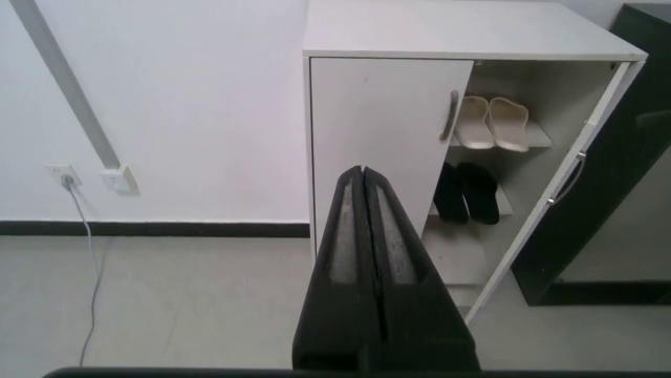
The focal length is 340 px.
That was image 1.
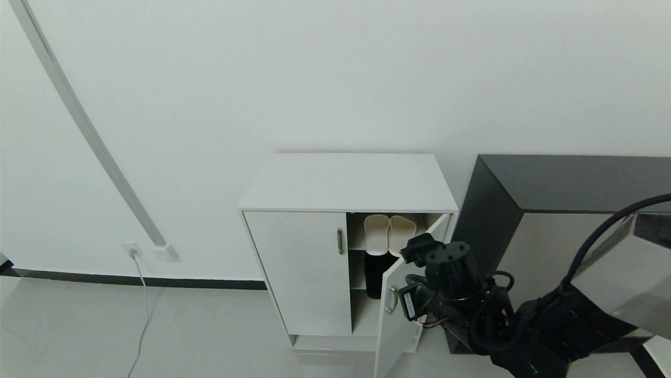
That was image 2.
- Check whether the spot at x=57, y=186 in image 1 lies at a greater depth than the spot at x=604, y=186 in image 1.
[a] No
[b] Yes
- b
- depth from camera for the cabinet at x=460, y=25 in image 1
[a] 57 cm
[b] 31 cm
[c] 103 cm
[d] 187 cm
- a
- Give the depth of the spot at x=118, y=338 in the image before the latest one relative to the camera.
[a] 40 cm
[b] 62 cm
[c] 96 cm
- c
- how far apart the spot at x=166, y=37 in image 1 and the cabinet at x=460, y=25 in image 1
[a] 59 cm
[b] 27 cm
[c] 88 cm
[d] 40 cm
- a
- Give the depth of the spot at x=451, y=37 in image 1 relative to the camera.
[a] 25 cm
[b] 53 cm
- b
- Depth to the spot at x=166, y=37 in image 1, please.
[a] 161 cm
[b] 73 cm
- b
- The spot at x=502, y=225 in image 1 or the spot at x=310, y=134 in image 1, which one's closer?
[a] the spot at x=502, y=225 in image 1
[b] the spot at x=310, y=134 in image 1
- b
